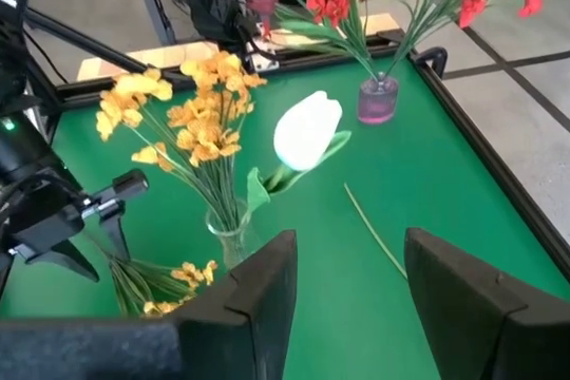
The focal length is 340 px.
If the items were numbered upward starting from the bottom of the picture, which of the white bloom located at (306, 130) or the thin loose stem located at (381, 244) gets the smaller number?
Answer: the thin loose stem
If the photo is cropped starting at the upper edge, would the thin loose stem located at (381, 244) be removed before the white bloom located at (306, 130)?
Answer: no
